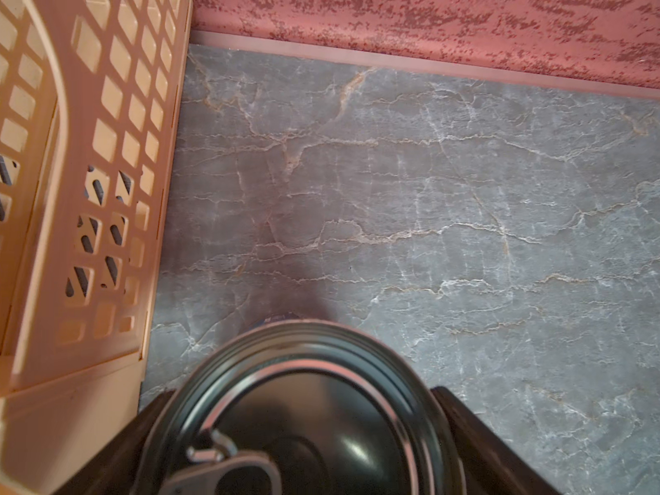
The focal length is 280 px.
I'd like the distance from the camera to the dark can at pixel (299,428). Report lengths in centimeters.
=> 7.8
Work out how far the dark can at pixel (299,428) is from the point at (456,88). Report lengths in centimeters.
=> 26.3
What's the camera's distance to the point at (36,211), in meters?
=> 0.161
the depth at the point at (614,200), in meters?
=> 0.249
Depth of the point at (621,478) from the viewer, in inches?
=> 8.2
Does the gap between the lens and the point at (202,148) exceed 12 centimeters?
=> yep
